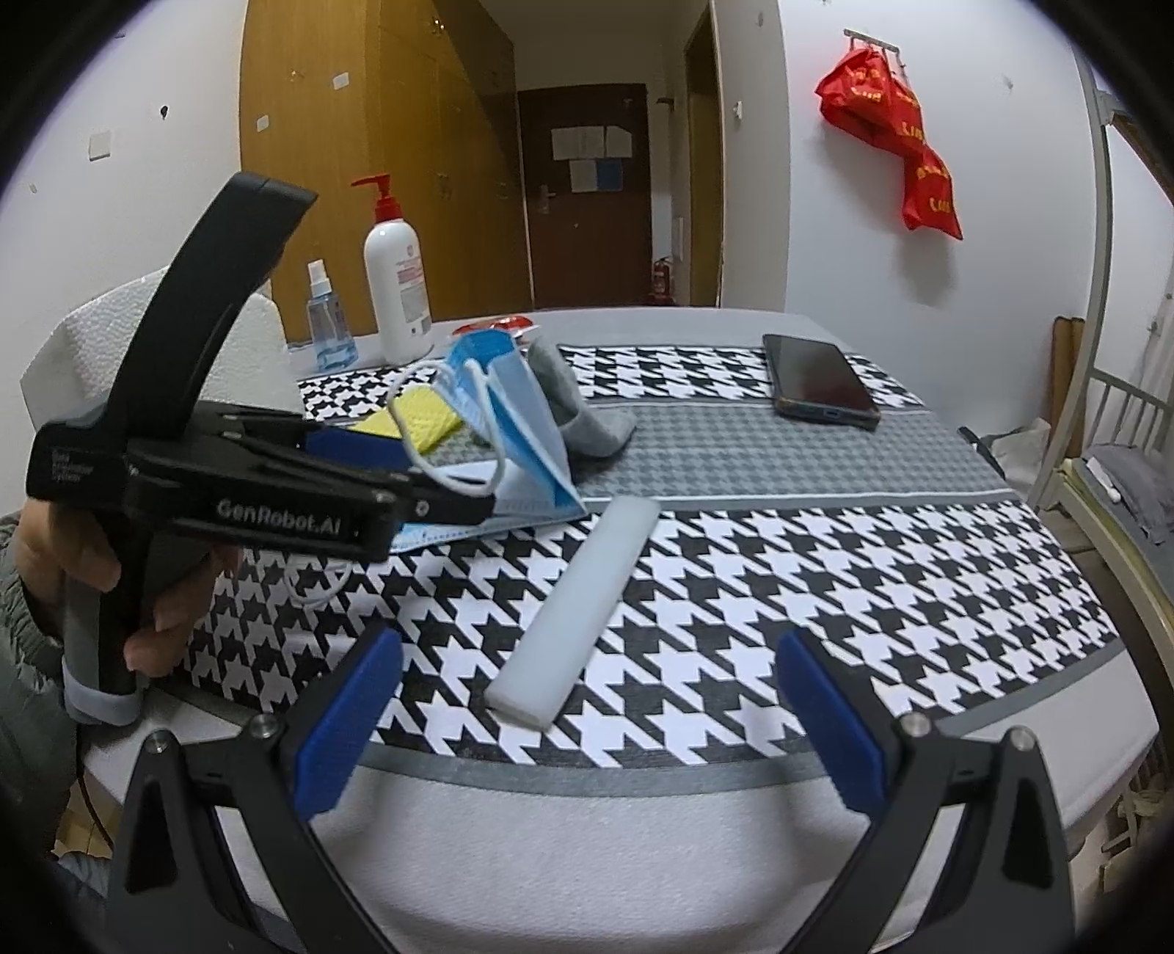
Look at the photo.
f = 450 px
Compared with the foam strip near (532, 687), the phone sits to the right in the photo.
the depth move for the foam strip to reach the phone, relative to the camera, is farther
Vertical direction of the foam strip from the phone in the frame: down
